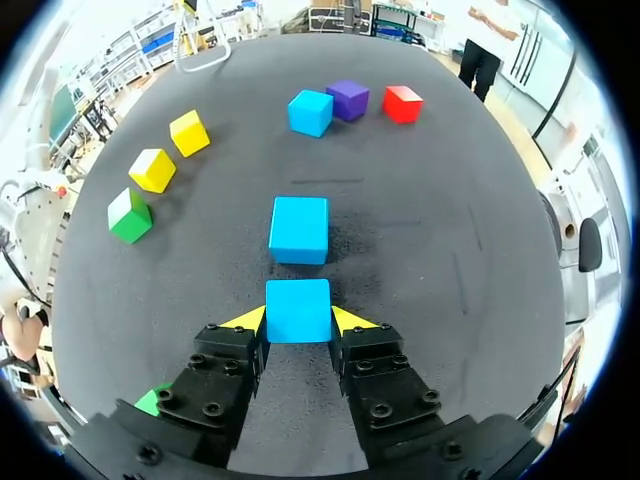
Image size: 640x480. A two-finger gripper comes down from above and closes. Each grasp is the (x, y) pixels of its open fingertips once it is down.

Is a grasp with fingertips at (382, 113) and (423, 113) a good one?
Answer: Yes

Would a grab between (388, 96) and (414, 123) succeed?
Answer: Yes

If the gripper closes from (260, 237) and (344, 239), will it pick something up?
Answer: Yes

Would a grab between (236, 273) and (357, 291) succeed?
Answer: No

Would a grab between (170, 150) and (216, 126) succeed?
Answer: Yes

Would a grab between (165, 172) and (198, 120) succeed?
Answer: No

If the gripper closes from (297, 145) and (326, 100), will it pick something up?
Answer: No

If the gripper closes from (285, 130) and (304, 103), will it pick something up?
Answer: Yes

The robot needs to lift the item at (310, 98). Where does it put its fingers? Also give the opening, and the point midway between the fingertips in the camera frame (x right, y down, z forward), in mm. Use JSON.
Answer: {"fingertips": [[287, 113], [338, 126]], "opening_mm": 52, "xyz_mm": [6, -104, 175]}

